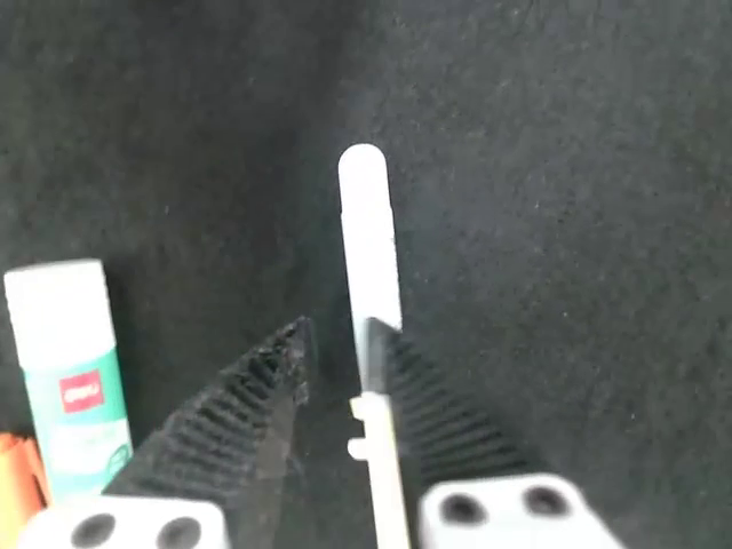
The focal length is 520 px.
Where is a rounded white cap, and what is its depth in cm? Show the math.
Location: (57, 300)
Edges: (51, 263), (68, 366)
Apparent size = sqrt((68 - 51)**2 + (366 - 263)**2) = 104 px
True size ~ 2.4 cm
Depth = focal length * true size / apparent size = 520 * 2.4 / 104 = 12.0 cm
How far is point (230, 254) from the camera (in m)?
0.134
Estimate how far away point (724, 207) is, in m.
0.135
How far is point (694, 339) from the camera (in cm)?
14.1
